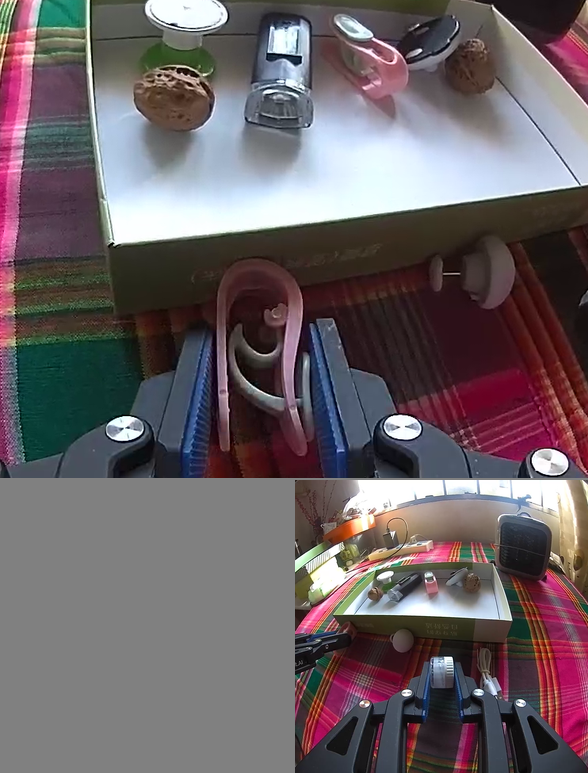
Query: Identify whichever of the pink clip at (293, 309) and the spot at (576, 349) lies farther from the camera.
A: the spot at (576, 349)
B: the pink clip at (293, 309)
Result: A: the spot at (576, 349)
Query: I want the one farther from the camera, the green-based disc at (183, 29) or the pink clipper at (370, 61).
A: the green-based disc
B: the pink clipper
Result: B: the pink clipper
Query: Say the depth of the black lamp at (279, 66).
A: 104 millimeters
B: 190 millimeters
Result: B: 190 millimeters
Query: closer one? the spot at (491, 367) / the spot at (553, 284)
A: the spot at (553, 284)
B: the spot at (491, 367)
Result: B: the spot at (491, 367)
Query: Nearer to camera: the spot at (109, 51), or the spot at (487, 118)?
A: the spot at (487, 118)
B: the spot at (109, 51)
Result: B: the spot at (109, 51)
